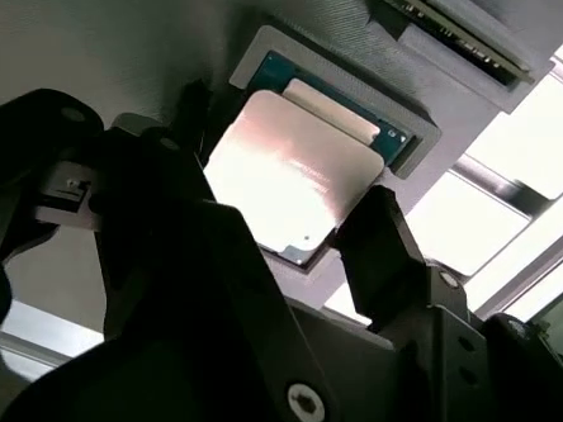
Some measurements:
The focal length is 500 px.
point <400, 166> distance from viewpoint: 14.3 centimeters
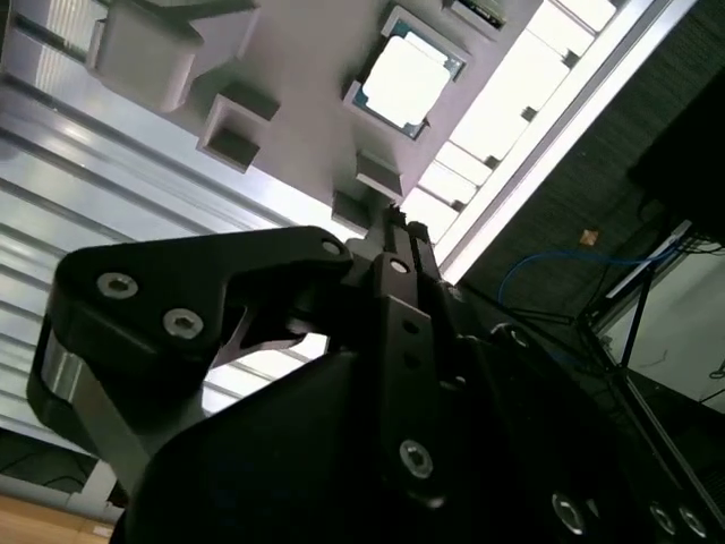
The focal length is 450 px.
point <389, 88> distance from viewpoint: 27.3 centimeters
